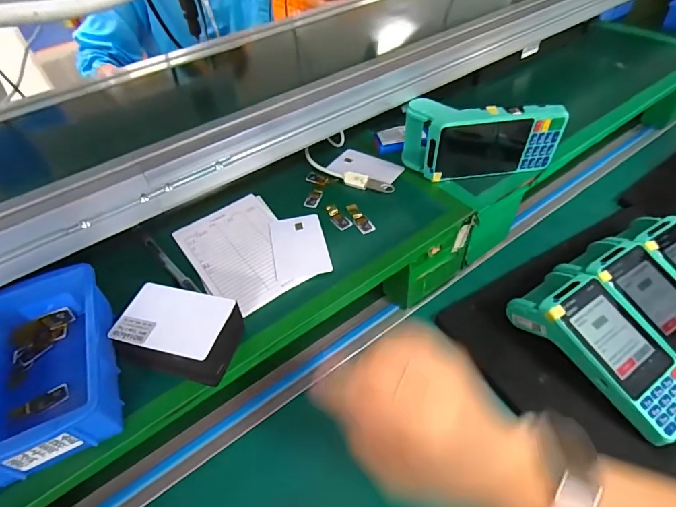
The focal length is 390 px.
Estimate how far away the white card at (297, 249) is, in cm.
40.4
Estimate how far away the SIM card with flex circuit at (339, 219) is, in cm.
42.9
